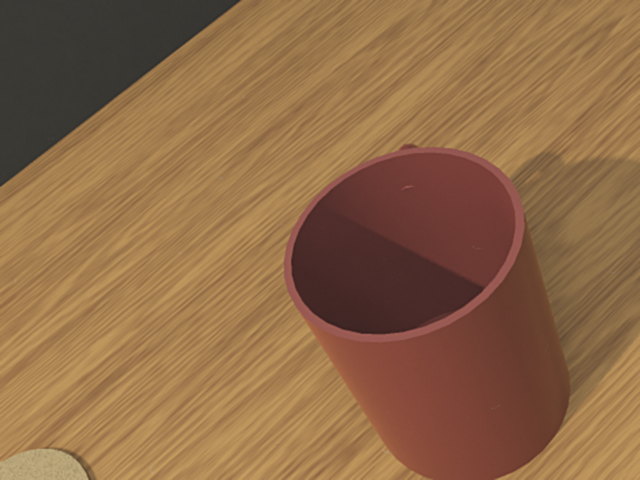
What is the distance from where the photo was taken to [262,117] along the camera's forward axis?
57.7 centimetres

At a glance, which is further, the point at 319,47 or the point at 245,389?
the point at 319,47

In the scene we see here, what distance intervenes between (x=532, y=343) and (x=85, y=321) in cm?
29.2

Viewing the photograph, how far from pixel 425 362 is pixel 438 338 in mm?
13

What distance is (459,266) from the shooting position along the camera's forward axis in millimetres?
389

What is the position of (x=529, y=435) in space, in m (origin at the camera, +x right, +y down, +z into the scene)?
(0.085, 0.079, 0.346)

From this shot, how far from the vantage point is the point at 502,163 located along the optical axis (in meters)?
0.47

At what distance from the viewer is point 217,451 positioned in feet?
1.37

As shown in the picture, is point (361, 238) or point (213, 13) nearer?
point (361, 238)

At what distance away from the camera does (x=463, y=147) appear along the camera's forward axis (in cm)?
49.1

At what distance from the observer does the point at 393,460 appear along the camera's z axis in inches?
15.01

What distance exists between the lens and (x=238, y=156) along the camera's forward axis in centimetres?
55.9

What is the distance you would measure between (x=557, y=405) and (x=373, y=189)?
0.384ft

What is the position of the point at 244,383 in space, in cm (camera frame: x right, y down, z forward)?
(-3.9, 7.3, 43.8)

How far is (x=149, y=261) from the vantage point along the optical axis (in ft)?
1.72

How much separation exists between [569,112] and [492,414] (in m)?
0.22

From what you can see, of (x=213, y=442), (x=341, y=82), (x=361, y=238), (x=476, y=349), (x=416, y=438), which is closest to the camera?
(x=476, y=349)
